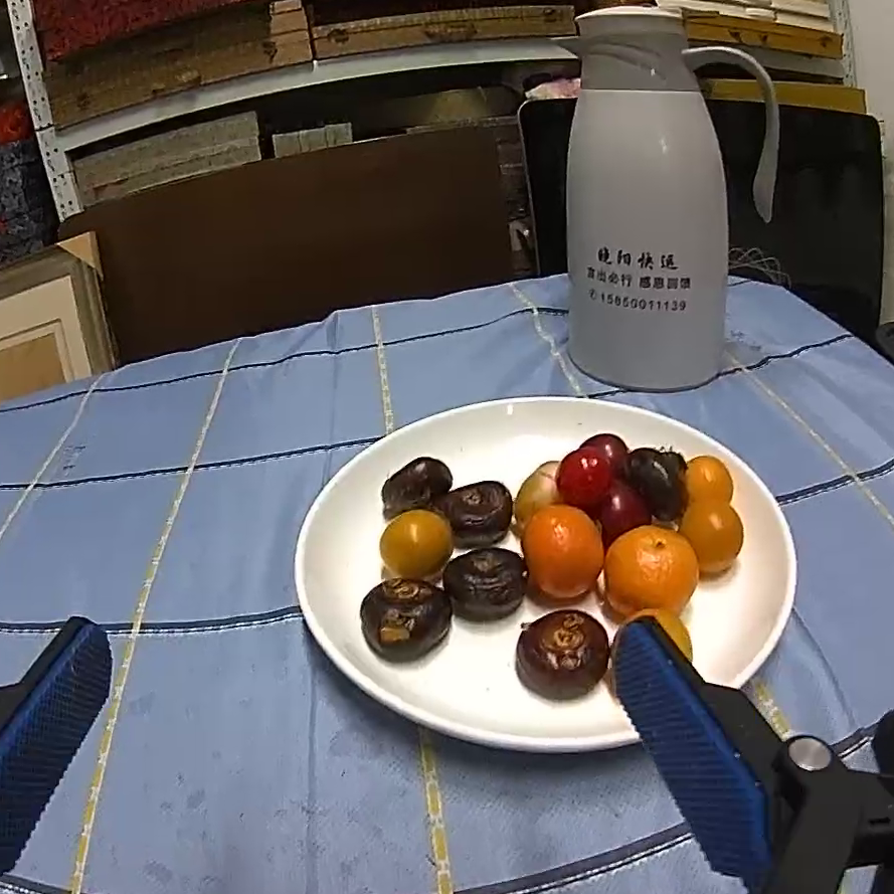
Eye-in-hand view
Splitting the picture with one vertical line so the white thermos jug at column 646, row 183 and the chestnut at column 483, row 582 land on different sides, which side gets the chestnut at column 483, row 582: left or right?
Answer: left
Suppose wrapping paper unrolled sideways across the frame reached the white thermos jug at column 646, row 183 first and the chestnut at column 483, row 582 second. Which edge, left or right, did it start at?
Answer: right
